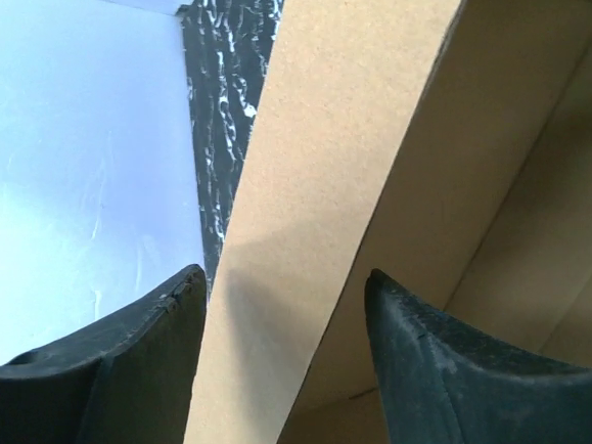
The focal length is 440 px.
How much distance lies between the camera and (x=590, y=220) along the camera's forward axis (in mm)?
224

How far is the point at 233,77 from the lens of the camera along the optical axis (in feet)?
1.81

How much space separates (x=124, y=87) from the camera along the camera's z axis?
2.193 ft

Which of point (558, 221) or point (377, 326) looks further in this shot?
point (558, 221)

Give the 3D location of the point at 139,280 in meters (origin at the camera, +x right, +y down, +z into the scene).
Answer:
(-0.222, 0.084, 0.625)

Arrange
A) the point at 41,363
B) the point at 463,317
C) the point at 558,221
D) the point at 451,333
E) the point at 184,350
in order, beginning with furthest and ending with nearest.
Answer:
the point at 463,317 > the point at 558,221 > the point at 184,350 > the point at 451,333 > the point at 41,363

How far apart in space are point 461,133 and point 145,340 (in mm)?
168

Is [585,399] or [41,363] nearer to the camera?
[585,399]

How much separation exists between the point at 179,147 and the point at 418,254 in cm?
53.5

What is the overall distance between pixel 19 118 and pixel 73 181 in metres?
0.10

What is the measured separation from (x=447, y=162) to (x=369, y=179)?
0.390 ft

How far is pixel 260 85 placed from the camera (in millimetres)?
498

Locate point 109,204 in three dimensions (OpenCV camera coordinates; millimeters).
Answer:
(-264, -25, 623)

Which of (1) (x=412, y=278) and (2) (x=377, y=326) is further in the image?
(1) (x=412, y=278)

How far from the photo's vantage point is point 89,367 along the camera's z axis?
0.218 feet

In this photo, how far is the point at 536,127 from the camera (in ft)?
0.78

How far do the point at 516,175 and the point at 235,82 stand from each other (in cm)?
38.5

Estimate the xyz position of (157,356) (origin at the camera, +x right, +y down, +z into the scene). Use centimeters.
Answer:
(-3.0, 2.9, 9.4)

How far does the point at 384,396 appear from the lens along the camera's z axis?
0.12 meters

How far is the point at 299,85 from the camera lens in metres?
0.12

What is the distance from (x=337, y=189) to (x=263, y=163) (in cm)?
3.3

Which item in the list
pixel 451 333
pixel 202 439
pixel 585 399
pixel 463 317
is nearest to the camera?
pixel 585 399

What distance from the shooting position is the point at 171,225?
2.186 ft
